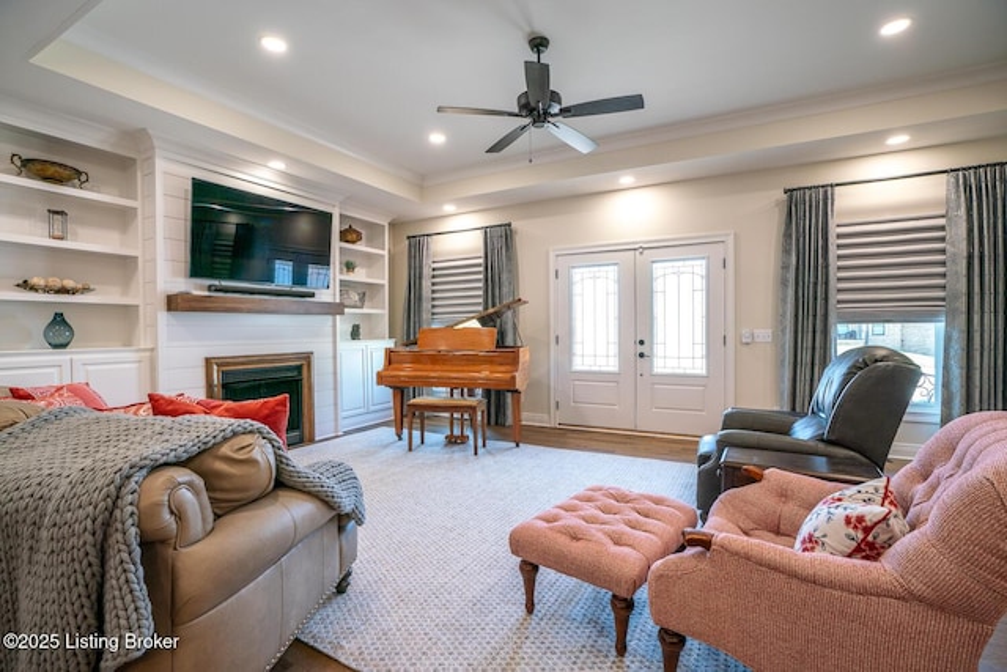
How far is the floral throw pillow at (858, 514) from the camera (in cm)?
125.1
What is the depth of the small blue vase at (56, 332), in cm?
340.2
